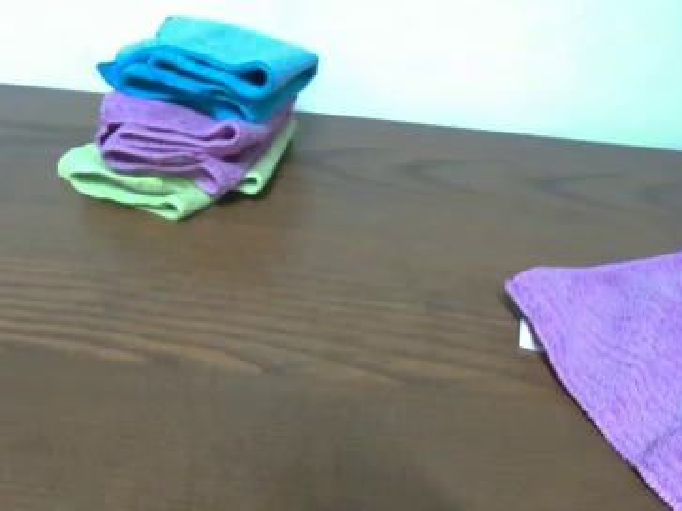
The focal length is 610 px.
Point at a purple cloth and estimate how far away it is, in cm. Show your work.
Position in the image: (155, 138)
Opposite edges: (96, 139), (263, 150)
Size in the image = √((263 − 96)² + (150 − 139)²) = 167 px
Real size ≈ 11.6 cm
Distance = focal length × real size ÷ size in the image = 610 × 11.6 ÷ 167 = 42.4 cm
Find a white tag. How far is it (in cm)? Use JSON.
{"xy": [527, 340], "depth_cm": 36.4}
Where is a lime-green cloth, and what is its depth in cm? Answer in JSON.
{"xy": [168, 196], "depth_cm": 42.1}
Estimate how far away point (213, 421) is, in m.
0.30
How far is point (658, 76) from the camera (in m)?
0.57
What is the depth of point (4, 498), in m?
0.26
